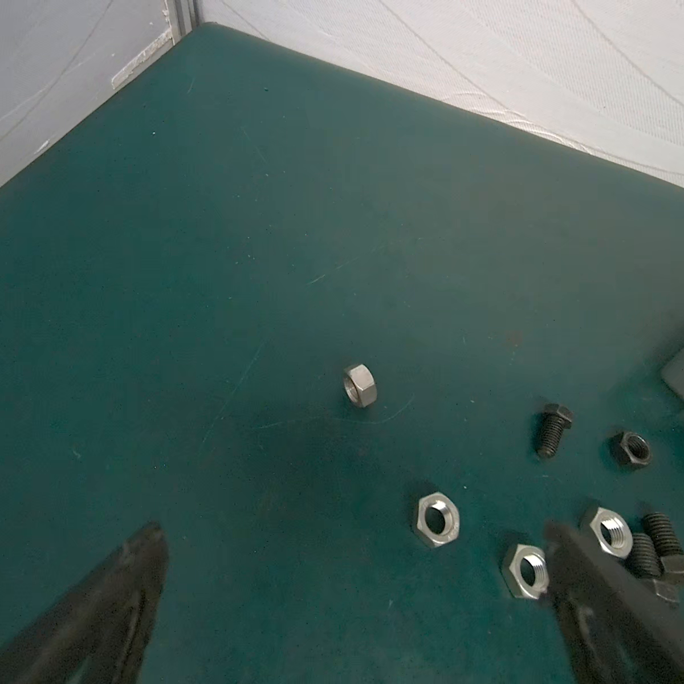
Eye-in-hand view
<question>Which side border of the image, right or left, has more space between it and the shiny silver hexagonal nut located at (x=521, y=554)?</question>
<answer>left</answer>
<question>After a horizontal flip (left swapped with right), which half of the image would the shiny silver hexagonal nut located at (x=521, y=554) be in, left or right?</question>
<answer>left</answer>
